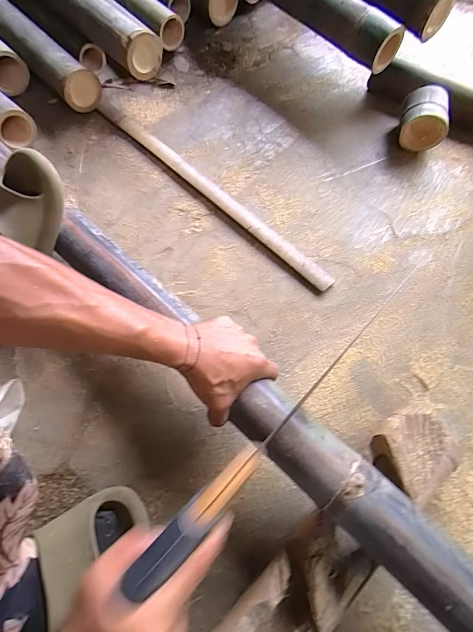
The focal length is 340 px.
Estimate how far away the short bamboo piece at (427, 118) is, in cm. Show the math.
Edge pixels: (424, 86), (423, 151)
Actual size ~ 11.3 cm
Size in pixels = sqrt((424 - 423)**2 + (151 - 86)**2) = 65 px
Distance = focal length * actual size / size in pixels = 340 * 11.3 / 65 = 59.1 cm
